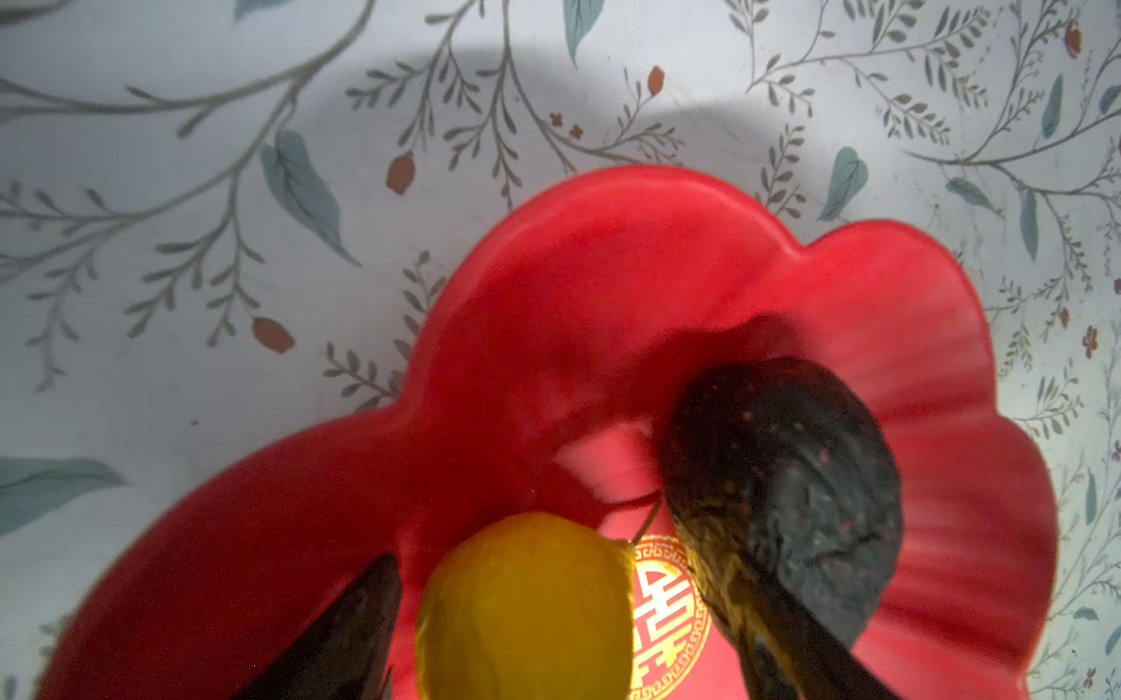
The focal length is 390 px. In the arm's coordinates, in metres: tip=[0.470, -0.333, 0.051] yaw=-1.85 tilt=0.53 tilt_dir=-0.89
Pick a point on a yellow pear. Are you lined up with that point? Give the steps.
Yellow pear: pixel (527, 605)
Going straight down, the gripper lands at: (557, 578)
Error right in the image ≈ -0.010 m
Error up in the image ≈ 0.003 m
Image right, in the arm's axes = (cos(yaw), sin(yaw)) = (cos(-1.85), sin(-1.85)) = (-0.276, -0.961)
Image up, in the arm's axes = (-sin(yaw), cos(yaw)) = (0.961, -0.276)
Move = error right * image right + error up * image up = -0.010 * (-0.276, -0.961) + 0.003 * (0.961, -0.276) = (0.006, 0.009) m
Target = tip + move = (0.470, -0.333) + (0.006, 0.009) = (0.476, -0.324) m
Length of the move = sqrt(0.006^2 + 0.009^2) = 0.011 m
Lined up (within 0.02 m)? 0.011 < 0.02, so yes
